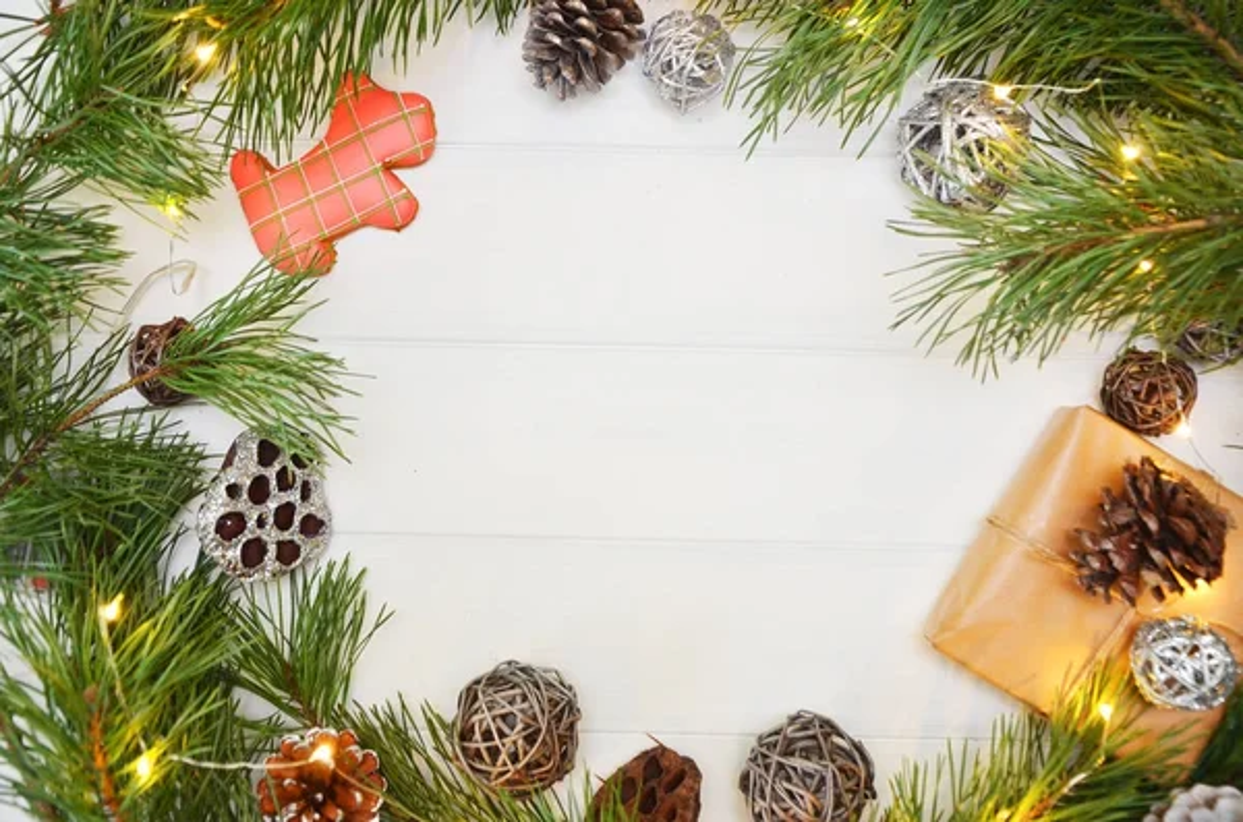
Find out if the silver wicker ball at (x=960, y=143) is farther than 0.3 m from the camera Yes
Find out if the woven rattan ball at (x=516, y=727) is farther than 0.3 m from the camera Yes
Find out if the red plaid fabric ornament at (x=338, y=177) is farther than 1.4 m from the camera No
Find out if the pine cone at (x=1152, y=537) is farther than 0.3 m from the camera Yes
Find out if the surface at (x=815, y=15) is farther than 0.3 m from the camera Yes
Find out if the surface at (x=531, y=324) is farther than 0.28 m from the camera Yes
